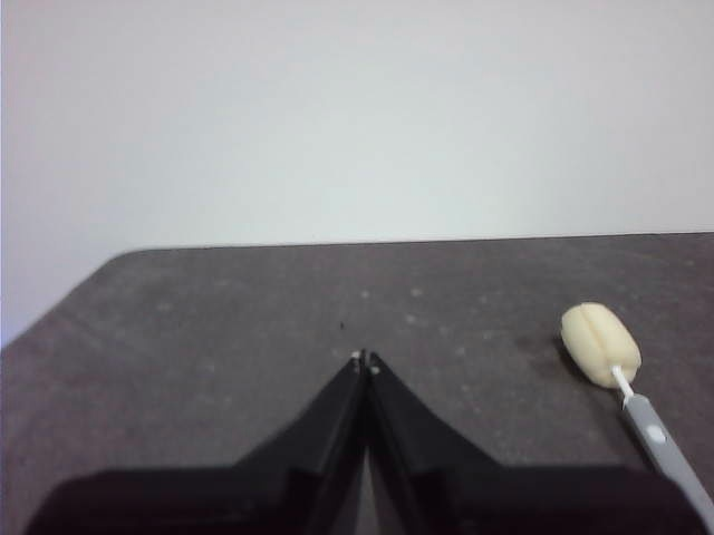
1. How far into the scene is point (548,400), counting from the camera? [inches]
Its depth is about 16.8 inches.
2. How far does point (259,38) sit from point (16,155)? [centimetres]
Just about 38.0 centimetres.
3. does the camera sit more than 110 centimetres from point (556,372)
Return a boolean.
false
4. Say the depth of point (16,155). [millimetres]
Depth: 711 millimetres.
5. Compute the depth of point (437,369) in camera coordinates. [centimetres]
Point (437,369) sits about 46.9 centimetres away.
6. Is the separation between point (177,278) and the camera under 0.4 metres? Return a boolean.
false
